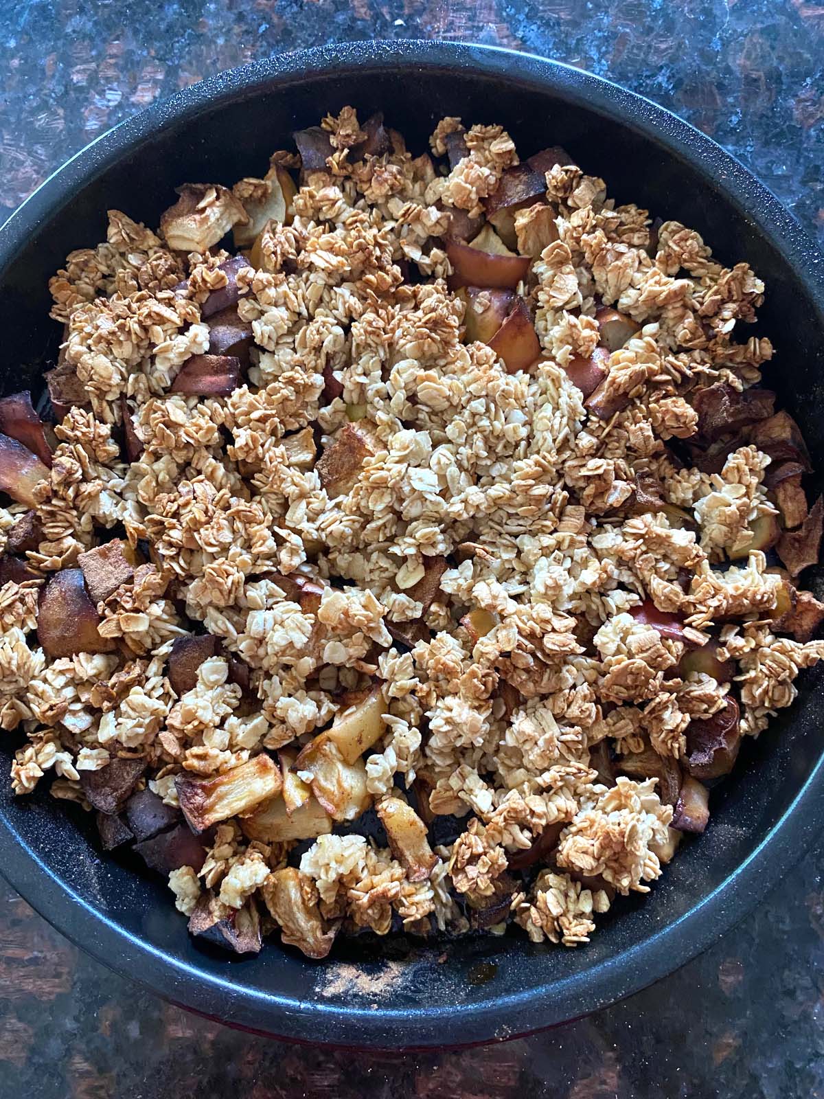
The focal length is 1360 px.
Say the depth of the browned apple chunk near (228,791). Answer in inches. 14.5 in
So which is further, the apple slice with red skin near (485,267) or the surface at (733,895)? the apple slice with red skin near (485,267)
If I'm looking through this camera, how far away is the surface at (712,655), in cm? 38.4 cm
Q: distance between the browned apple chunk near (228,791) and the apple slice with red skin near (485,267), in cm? 17.1 cm
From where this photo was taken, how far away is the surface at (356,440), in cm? 39.1 cm
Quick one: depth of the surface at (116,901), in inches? 14.6 in
